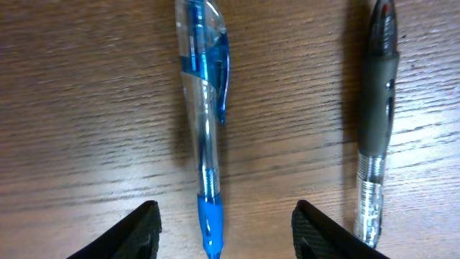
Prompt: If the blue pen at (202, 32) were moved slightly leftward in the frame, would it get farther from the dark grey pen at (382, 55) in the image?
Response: yes

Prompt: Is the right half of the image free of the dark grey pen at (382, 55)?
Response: no

